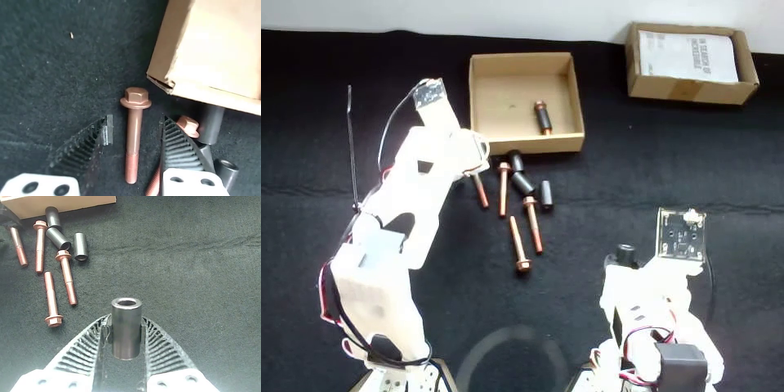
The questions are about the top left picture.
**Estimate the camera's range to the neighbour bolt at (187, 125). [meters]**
Its depth is about 0.12 m.

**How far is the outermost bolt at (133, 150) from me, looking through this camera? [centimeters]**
About 13 cm.

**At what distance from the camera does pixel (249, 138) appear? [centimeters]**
Its depth is about 15 cm.

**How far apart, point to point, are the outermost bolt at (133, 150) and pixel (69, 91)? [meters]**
roughly 0.06 m

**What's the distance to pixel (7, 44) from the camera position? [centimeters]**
Looks like 11 cm.

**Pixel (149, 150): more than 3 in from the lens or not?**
Yes.

